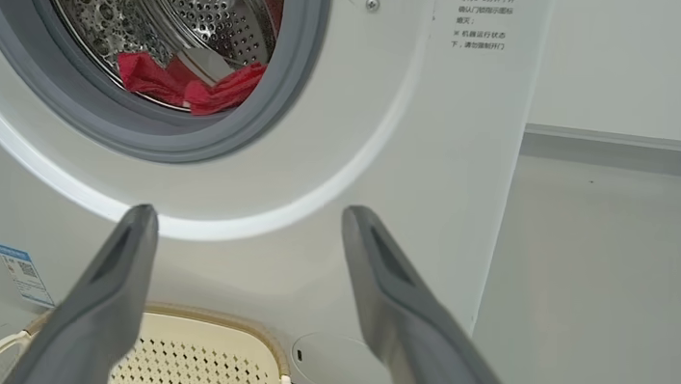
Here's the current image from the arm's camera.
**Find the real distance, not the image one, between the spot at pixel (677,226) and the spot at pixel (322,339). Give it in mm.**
665mm.

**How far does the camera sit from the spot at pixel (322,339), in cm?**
47.6cm.

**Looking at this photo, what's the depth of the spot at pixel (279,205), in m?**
0.412m.

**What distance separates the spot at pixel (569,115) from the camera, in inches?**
36.5in.

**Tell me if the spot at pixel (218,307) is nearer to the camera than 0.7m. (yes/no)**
Yes.

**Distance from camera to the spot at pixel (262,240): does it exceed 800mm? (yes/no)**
No.

